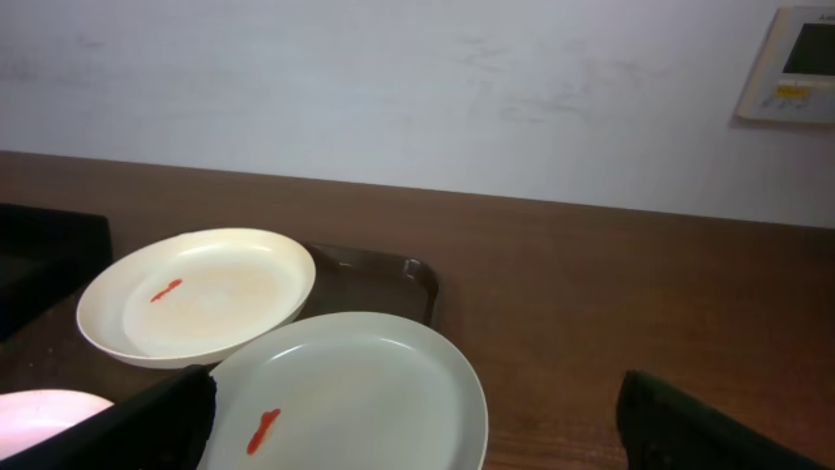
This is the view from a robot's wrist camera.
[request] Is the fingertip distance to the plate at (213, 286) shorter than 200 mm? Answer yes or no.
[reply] No
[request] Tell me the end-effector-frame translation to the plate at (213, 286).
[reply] 192 mm left, 141 mm down, 270 mm forward
